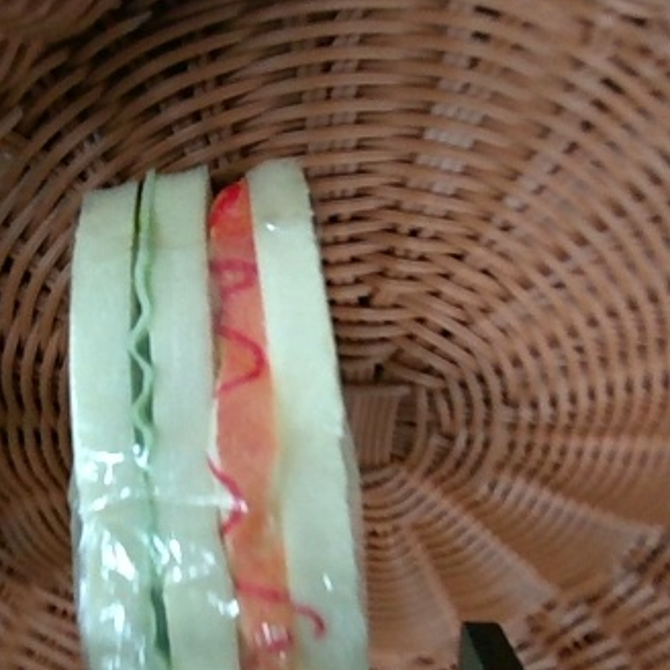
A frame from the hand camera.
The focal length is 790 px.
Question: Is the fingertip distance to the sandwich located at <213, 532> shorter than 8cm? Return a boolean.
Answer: true

